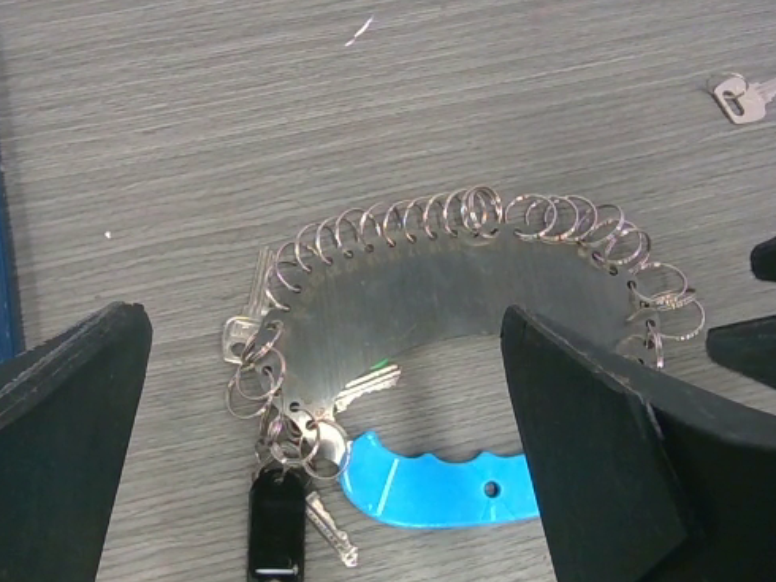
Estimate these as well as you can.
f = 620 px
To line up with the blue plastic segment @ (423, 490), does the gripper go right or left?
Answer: right
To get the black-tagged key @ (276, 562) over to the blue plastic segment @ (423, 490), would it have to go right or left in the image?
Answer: right
